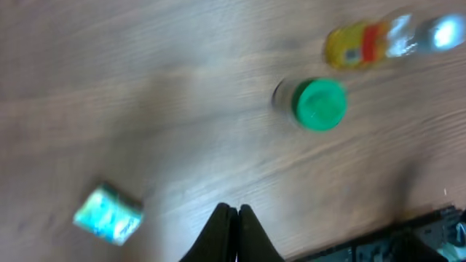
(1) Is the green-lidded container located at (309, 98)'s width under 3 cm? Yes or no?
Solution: no
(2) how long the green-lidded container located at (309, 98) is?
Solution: At full length, the green-lidded container located at (309, 98) measures close to 10.3 cm.
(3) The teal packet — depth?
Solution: The teal packet appears at a camera distance of 32.3 cm.
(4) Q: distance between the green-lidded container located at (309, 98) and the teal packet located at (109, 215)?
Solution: The direct distance between the green-lidded container located at (309, 98) and the teal packet located at (109, 215) works out to 30.8 cm.
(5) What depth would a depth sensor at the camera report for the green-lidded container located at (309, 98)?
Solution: The range from the camera to the green-lidded container located at (309, 98) is 28.6 cm.
